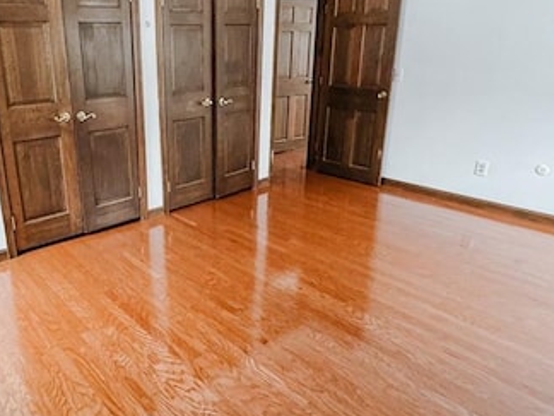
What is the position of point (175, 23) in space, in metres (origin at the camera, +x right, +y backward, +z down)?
(-0.84, -3.30, -1.50)

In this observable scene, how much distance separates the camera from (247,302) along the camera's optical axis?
8.26 feet

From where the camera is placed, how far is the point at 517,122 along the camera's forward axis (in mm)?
4045

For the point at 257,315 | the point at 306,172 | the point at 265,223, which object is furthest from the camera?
the point at 306,172

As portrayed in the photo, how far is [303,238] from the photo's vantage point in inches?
134

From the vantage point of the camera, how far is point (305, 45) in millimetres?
5880

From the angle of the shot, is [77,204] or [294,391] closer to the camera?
[294,391]

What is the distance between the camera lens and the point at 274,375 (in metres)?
2.00

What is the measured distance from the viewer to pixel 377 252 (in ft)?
10.8

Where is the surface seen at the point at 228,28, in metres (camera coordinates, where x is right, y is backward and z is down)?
(-0.46, -3.74, -1.61)

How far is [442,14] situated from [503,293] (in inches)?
100

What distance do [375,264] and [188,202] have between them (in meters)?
1.69

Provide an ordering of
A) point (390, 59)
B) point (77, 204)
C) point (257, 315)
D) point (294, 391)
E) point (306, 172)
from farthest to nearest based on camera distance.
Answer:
point (306, 172)
point (390, 59)
point (77, 204)
point (257, 315)
point (294, 391)

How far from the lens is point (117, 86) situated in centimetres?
301

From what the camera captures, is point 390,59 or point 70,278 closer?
point 70,278

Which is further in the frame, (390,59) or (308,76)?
(308,76)

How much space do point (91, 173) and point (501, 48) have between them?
136 inches

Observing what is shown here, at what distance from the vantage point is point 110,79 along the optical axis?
2.95 metres

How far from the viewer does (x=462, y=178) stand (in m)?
4.42

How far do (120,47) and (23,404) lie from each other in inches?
94.6

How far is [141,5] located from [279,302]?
2330mm

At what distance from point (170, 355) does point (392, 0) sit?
3.80 m

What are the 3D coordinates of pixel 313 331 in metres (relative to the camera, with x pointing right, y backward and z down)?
(0.14, -2.33, 0.61)
